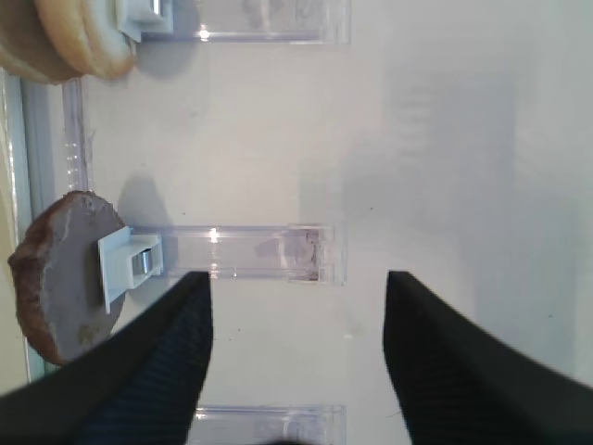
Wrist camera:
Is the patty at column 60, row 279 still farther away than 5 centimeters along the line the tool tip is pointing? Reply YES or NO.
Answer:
YES
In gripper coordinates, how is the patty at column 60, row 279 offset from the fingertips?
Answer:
11.4 centimeters left, 4.4 centimeters down, 8.8 centimeters forward
